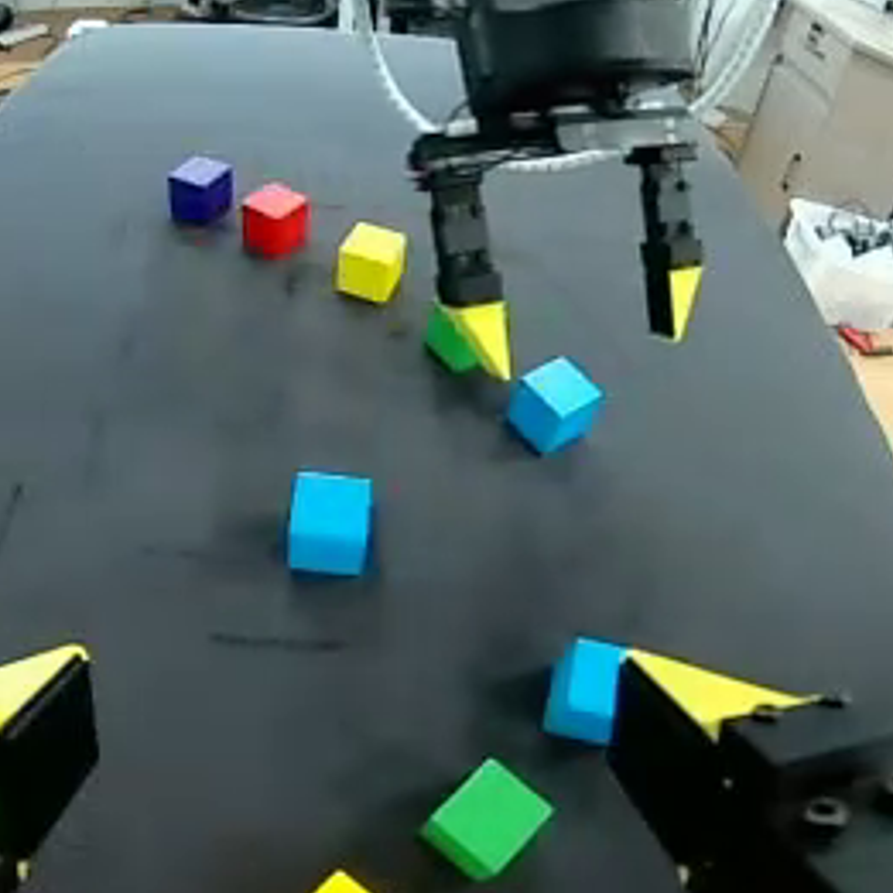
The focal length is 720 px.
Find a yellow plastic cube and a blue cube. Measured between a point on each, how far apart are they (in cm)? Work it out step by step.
Yellow plastic cube: at (374, 254), depth ≈ 39.4 cm
Blue cube: at (330, 518), depth ≈ 28.0 cm
Gap across the image ≈ 12.8 cm
Depth gap = 39.4 - 28.0 = 11.4 cm
Straight-line distance = √(gap across the image² + depth gap²) = √(12.8² + 11.4²) = 17.1 cm
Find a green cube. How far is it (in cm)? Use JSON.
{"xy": [490, 819], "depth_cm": 20.4}
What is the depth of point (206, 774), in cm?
23.4
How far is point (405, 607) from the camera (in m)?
0.289
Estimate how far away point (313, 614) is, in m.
0.283
